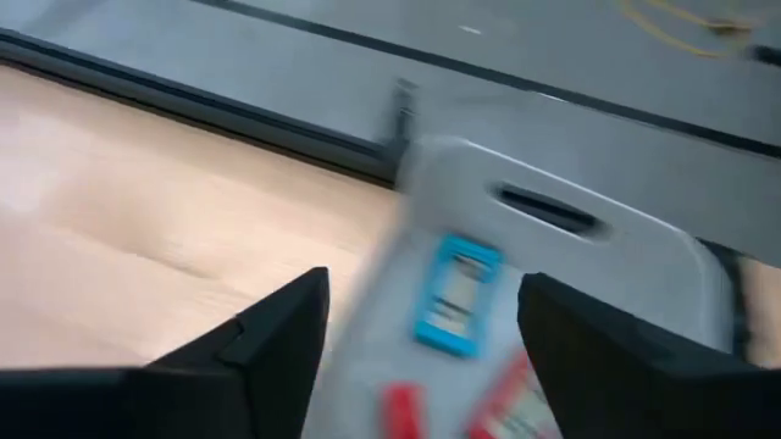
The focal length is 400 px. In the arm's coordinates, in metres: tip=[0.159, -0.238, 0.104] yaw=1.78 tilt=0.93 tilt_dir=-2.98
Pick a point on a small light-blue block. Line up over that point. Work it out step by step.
Small light-blue block: pixel (455, 294)
Spot straight below the gripper: (394, 372)
Gap right in the image: about 0.034 m
Gap up in the image: about 0.039 m
Image right, in the arm's axes = (cos(yaw), sin(yaw)) = (cos(1.78), sin(1.78)) = (-0.208, 0.978)
Image up, in the arm's axes = (-sin(yaw), cos(yaw)) = (-0.978, -0.208)
Move = gap right * image right + gap up * image up = 0.034 * (-0.208, 0.978) + 0.039 * (-0.978, -0.208) = (-0.045, 0.025) m
New position = tip + move = (0.159, -0.238) + (-0.045, 0.025) = (0.114, -0.213) m
Distance to move = sqrt((-0.045)^2 + 0.025^2) = 0.051 m
Lined up before the move (within 0.02 m)? 0.051 >= 0.02, so no
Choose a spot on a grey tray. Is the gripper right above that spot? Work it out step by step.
Grey tray: pixel (635, 244)
Spot straight below the gripper: (394, 372)
Gap right in the image: about 0.109 m
Gap up in the image: about 0.045 m
Image right, in the arm's axes = (cos(yaw), sin(yaw)) = (cos(1.78), sin(1.78)) = (-0.208, 0.978)
Image up, in the arm's axes = (-sin(yaw), cos(yaw)) = (-0.978, -0.208)
Move = gap right * image right + gap up * image up = 0.109 * (-0.208, 0.978) + 0.045 * (-0.978, -0.208) = (-0.067, 0.097) m
New position = tip + move = (0.159, -0.238) + (-0.067, 0.097) = (0.092, -0.141) m
Distance to move = sqrt((-0.067)^2 + 0.097^2) = 0.118 m
Lined up (within 0.02 m)? 0.118 >= 0.02, so no
